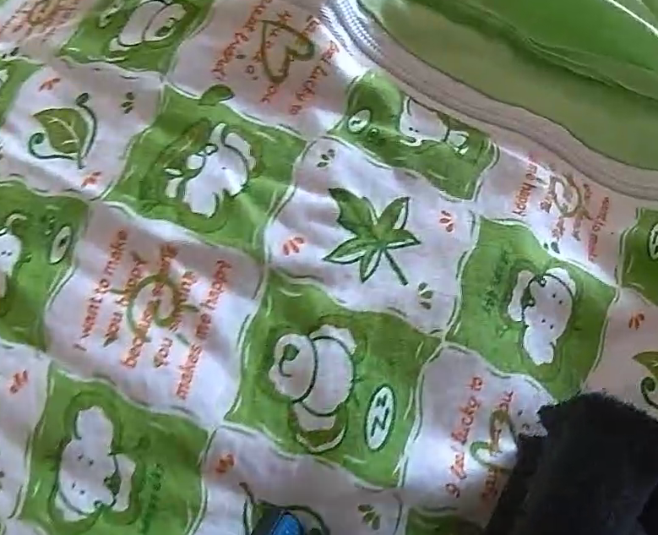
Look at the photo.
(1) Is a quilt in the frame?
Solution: yes
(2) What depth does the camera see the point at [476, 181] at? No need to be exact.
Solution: 14 cm
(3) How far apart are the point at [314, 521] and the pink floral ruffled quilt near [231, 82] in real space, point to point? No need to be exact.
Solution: No pink floral ruffled quilt in view, so I can't say.
